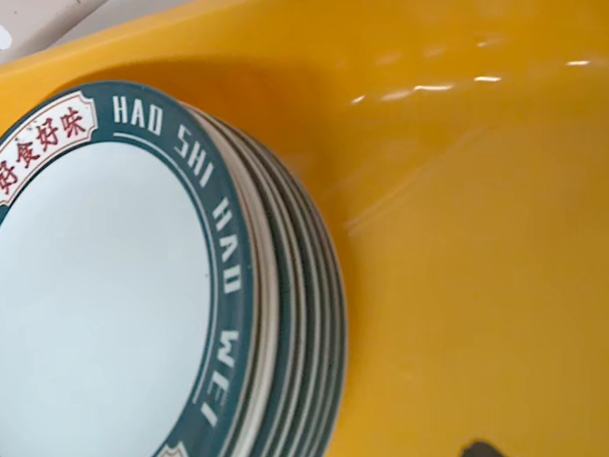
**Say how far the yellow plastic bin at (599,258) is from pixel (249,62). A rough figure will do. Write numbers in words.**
six inches

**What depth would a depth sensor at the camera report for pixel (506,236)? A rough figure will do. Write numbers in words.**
nine inches

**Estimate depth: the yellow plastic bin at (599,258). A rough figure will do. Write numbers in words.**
nine inches

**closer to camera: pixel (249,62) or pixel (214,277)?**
pixel (214,277)

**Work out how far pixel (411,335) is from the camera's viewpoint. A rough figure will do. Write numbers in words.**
nine inches

